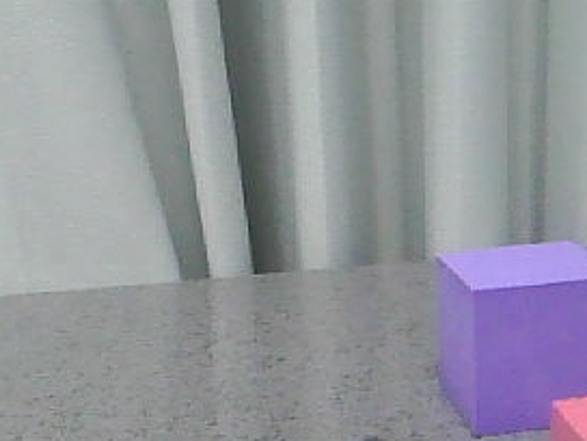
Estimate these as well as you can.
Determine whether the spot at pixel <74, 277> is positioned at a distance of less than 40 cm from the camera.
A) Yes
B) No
B) No
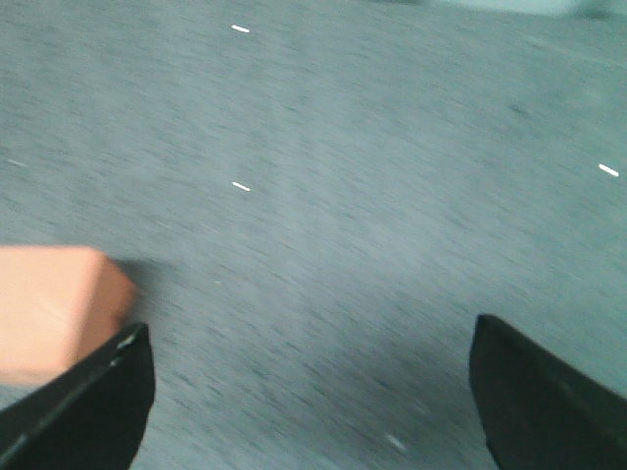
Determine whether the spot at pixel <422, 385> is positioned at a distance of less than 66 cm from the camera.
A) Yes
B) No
A) Yes
